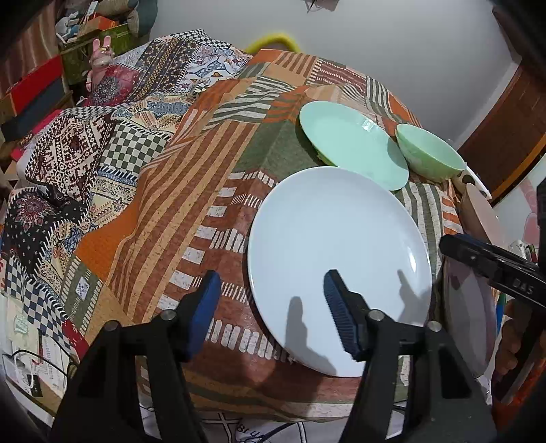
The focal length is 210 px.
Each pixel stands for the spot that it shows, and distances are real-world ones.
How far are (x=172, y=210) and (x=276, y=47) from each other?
55.80 inches

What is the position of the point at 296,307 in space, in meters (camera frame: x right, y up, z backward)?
(0.016, -0.061, -0.138)

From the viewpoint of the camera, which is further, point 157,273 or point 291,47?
point 291,47

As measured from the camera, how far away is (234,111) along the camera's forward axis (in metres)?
0.323

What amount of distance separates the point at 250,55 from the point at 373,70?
108.4 centimetres

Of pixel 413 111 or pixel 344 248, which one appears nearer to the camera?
pixel 344 248

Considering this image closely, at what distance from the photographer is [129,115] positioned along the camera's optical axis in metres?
0.329

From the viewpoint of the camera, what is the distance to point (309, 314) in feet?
0.455

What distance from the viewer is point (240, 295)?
143mm

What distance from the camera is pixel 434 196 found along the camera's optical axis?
23.6cm

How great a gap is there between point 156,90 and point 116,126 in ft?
0.838

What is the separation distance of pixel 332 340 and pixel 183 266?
0.133 meters

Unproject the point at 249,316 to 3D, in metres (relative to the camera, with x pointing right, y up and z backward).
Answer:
(-0.016, -0.067, -0.134)

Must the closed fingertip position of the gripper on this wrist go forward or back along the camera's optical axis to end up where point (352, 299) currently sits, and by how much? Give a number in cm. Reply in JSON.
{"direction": "back", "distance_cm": 4.6}

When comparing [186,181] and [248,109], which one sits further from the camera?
[248,109]

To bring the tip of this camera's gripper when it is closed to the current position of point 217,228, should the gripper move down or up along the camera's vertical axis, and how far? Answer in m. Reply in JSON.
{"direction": "up", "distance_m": 0.027}

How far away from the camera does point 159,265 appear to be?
15.9 cm

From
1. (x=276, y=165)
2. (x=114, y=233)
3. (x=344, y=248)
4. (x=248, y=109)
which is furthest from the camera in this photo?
(x=248, y=109)

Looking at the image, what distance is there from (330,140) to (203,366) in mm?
286

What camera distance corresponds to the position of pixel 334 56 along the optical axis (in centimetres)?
109.0

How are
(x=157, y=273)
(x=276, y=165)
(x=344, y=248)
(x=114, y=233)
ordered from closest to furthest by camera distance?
(x=157, y=273), (x=344, y=248), (x=276, y=165), (x=114, y=233)

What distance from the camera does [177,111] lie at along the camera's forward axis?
41.3cm

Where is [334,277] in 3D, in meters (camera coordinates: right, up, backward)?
(0.031, -0.030, -0.103)

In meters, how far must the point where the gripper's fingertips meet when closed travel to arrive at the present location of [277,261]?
0.021

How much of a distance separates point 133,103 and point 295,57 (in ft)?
1.768

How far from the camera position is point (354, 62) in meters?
1.107

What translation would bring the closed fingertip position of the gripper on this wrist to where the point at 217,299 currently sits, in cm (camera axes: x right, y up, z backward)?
(-3.0, -0.8, 2.7)
